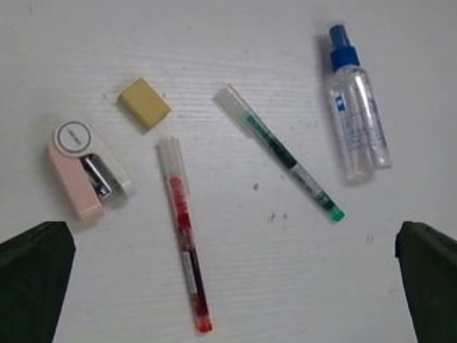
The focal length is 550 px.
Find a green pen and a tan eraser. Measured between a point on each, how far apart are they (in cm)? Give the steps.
Green pen: at (228, 98), depth ~ 42.9 cm
Tan eraser: at (137, 98), depth ~ 39.0 cm
Gap across the image ~ 6.3 cm
Depth gap = 42.9 - 39.0 = 3.9 cm
Total distance = sqrt(gap across the image**2 + depth gap**2) = sqrt(6.3**2 + 3.9**2) = 7.4 cm
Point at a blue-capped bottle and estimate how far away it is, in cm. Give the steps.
Pixel: (361, 136)
Edges: (335, 25), (370, 175)
Size in the image = sqrt((370 - 335)**2 + (175 - 25)**2) = 154 px
True size ~ 12.9 cm
Distance = focal length * true size / size in the image = 550 * 12.9 / 154 = 46.1 cm
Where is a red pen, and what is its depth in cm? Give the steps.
Pixel: (169, 144)
Edges: (166, 137), (208, 331)
Size in the image = sqrt((208 - 166)**2 + (331 - 137)**2) = 198 px
True size ~ 14.2 cm
Distance = focal length * true size / size in the image = 550 * 14.2 / 198 = 39.4 cm
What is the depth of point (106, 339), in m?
0.361
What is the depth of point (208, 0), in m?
0.441
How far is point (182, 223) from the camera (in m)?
0.390
